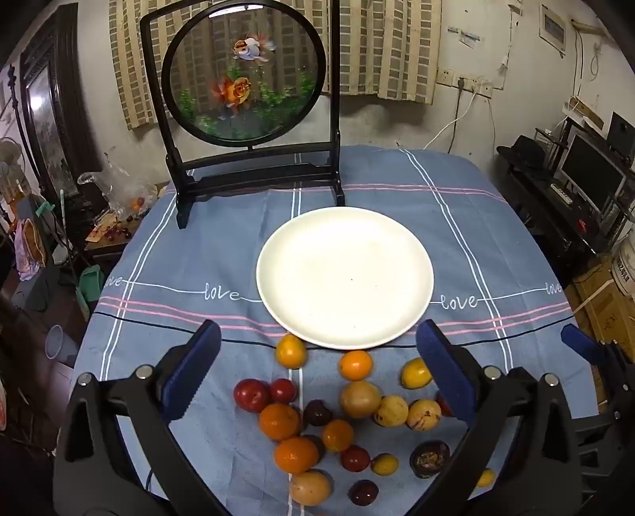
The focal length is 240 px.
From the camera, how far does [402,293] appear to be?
33.6cm

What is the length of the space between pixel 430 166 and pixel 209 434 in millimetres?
712

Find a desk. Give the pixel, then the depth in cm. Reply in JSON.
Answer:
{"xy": [457, 238], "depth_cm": 40.2}

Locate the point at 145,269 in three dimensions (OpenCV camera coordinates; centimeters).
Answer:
(-31.8, 3.4, 36.9)

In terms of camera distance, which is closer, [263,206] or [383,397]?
[383,397]

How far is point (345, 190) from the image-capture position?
0.52m

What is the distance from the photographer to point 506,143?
975 millimetres

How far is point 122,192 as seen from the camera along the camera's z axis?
33.51 inches

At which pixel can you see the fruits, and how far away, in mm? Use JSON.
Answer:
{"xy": [338, 436], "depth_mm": 195}

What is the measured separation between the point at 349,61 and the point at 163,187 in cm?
107.9

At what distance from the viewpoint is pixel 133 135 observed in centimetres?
93.4

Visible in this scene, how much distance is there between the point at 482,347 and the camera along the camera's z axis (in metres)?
0.27

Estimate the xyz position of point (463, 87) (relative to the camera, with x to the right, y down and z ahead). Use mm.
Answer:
(700, -786, 809)

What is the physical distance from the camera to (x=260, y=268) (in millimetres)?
343

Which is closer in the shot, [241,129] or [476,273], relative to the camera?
[476,273]

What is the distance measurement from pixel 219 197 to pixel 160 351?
14.14 inches

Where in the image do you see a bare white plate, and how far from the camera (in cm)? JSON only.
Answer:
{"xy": [345, 278], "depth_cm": 35.8}

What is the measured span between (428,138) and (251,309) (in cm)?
116.3

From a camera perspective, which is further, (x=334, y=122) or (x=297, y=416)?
(x=334, y=122)

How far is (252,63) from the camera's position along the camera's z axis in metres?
0.32
